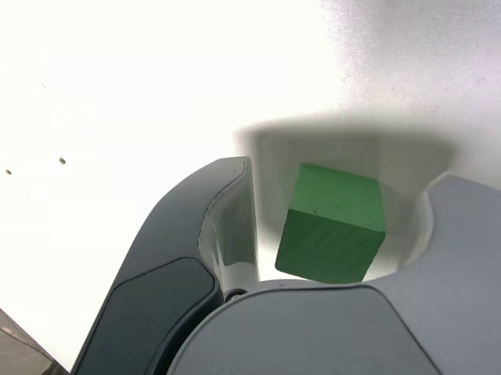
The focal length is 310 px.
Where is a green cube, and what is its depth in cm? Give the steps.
Pixel: (334, 230)
Edges: (287, 215), (382, 239)
Apparent size = sqrt((382 - 287)**2 + (239 - 215)**2) = 98 px
True size ~ 3.9 cm
Depth = focal length * true size / apparent size = 310 * 3.9 / 98 = 12.3 cm
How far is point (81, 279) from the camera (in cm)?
28.8
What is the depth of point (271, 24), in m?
0.12
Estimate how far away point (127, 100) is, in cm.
16.3
